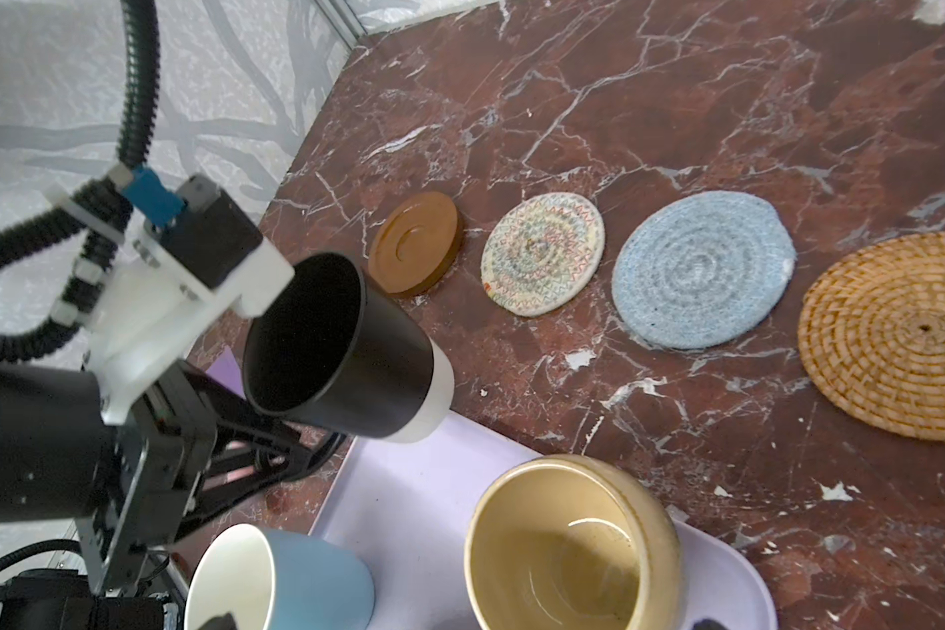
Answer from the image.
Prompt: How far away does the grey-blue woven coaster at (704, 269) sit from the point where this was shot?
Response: 29 cm

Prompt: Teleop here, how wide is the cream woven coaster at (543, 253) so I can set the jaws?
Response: 11 cm

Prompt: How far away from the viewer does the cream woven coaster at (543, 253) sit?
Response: 37 cm

